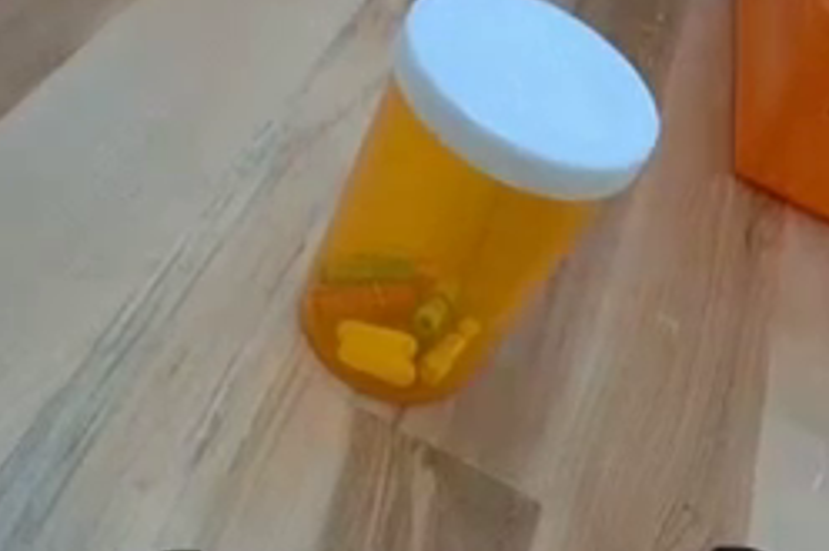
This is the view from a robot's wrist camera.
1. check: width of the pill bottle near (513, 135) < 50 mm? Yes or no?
Yes
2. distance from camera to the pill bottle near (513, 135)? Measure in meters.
0.161 m
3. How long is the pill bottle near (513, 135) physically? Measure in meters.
0.076 m
